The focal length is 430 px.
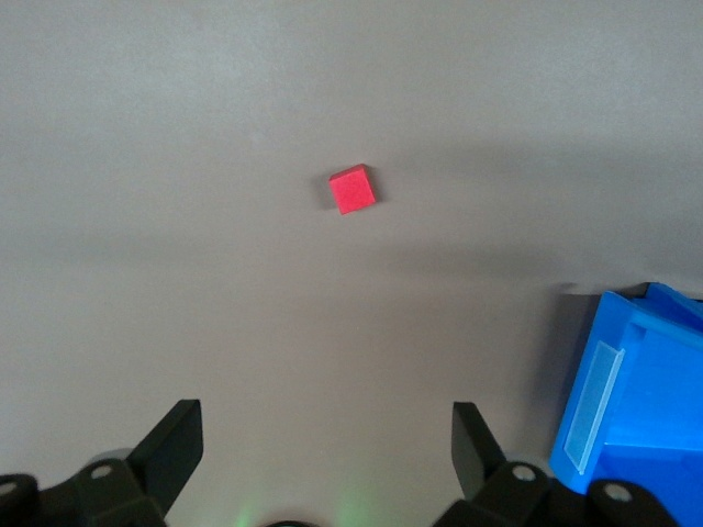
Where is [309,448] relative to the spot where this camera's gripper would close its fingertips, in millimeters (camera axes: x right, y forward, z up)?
(-47, 366, -163)

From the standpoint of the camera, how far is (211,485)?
559 millimetres

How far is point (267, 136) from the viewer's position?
1.321 feet

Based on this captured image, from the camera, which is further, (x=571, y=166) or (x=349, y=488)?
(x=349, y=488)

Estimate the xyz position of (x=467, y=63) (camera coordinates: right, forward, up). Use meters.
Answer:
(0.100, 0.375, 0.182)

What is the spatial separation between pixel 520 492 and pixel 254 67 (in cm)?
39.0

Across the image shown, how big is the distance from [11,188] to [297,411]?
0.386m

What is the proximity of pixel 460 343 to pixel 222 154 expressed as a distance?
1.044 ft

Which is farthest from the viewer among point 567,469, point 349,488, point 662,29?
point 349,488

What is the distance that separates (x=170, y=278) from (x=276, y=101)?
21.7 cm

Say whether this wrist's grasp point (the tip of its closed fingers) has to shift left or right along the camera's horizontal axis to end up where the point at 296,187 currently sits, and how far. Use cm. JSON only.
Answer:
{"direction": "left", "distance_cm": 4.8}

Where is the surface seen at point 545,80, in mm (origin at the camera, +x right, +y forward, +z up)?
(170, 378, 168)

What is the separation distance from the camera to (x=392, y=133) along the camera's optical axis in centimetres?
39.8

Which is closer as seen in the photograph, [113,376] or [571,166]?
[571,166]

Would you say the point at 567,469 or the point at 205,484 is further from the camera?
the point at 205,484

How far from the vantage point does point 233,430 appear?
52.6cm

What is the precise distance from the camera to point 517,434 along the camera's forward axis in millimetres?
513

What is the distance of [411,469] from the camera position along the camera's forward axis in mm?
538

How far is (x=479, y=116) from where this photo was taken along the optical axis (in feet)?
1.281

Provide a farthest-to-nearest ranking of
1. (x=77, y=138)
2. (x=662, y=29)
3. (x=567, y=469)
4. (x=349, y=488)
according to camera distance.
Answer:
(x=349, y=488) > (x=567, y=469) > (x=77, y=138) > (x=662, y=29)

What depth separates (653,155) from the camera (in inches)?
15.61

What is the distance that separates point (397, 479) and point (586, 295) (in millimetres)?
323

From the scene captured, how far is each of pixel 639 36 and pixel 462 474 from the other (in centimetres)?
41.0

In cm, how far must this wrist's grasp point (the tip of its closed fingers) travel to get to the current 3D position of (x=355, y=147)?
29.7

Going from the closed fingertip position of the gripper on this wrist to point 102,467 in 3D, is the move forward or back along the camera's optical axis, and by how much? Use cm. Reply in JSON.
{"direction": "back", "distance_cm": 5.9}

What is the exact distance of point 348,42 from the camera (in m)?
0.373

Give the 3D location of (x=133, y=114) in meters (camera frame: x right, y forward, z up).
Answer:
(-0.210, 0.400, 0.145)
